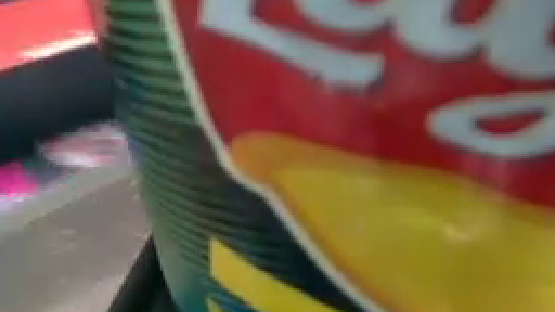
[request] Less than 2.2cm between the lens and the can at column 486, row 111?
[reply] no
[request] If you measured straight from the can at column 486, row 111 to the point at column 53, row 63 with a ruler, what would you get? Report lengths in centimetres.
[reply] 53
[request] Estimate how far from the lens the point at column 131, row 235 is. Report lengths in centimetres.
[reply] 49
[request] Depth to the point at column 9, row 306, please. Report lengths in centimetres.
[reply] 45
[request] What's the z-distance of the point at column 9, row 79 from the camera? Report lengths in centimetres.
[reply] 52
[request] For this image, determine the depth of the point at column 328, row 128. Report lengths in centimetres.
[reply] 5
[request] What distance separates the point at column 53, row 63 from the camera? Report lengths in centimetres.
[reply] 54
